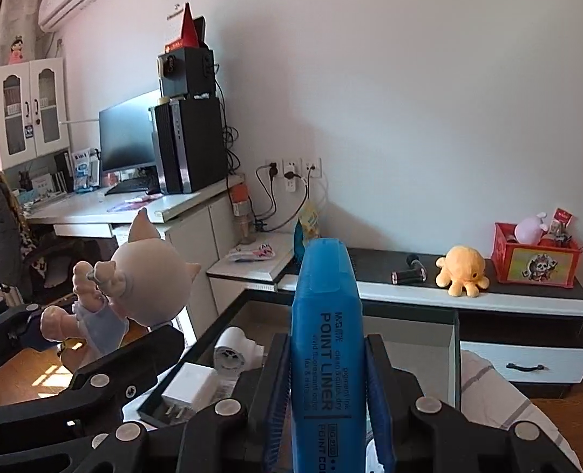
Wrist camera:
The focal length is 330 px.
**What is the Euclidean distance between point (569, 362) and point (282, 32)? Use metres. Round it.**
About 1.7 m

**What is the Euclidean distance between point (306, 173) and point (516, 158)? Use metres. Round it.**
About 0.9 m

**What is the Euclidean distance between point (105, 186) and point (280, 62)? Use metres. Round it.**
About 1.3 m

